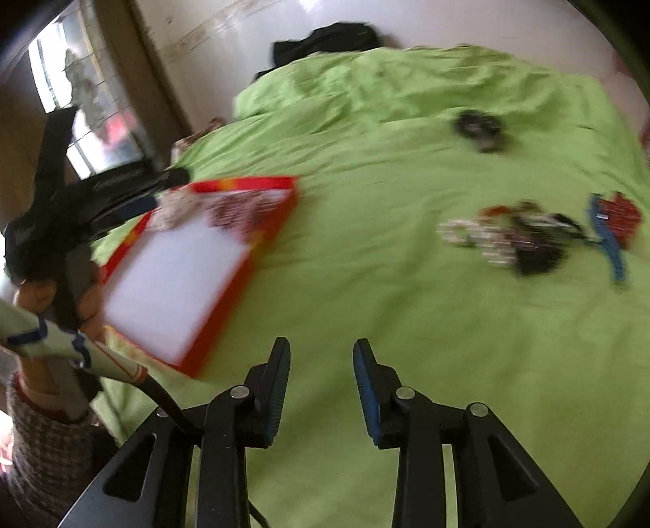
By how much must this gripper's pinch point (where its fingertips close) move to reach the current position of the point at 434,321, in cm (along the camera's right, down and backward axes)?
(8.5, -0.5, -4.4)

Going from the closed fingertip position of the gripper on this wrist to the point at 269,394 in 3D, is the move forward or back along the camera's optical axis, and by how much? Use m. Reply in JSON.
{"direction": "back", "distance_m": 0.050}

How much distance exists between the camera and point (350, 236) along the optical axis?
250 millimetres

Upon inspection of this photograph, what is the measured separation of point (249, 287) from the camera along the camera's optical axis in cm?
24.0

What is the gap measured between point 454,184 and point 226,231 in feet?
0.981

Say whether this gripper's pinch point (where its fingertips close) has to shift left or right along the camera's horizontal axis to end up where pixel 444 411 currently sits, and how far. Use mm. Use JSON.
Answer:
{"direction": "right", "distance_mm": 39}

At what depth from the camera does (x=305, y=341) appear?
18.9 centimetres

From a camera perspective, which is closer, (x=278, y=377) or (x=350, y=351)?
(x=278, y=377)

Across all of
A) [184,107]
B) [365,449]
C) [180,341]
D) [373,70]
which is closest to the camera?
[365,449]

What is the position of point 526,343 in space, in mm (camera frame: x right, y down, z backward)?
(157, 48, -138)

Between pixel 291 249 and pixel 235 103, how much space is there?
69.3 cm

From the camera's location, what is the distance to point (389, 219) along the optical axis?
25.3cm

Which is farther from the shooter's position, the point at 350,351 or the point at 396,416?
the point at 350,351

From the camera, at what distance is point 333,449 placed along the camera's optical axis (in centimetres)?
13.2

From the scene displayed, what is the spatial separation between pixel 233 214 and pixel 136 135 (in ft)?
3.375

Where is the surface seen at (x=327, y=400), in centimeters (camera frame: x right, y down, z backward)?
(0.4, 8.1, -15.4)

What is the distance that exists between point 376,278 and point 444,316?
67 mm

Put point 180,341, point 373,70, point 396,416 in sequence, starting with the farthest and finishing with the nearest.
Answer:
point 373,70 > point 180,341 > point 396,416

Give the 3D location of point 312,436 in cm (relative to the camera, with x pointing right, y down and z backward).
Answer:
(-0.6, 10.2, -14.0)

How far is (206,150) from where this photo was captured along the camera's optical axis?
0.554 metres

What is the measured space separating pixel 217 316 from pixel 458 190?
0.300m

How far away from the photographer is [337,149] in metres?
0.394

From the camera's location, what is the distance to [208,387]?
0.582 feet

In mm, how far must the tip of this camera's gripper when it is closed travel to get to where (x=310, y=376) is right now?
51

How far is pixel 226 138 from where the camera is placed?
53.7cm

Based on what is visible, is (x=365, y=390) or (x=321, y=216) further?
(x=321, y=216)

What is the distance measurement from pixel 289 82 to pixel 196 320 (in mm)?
613
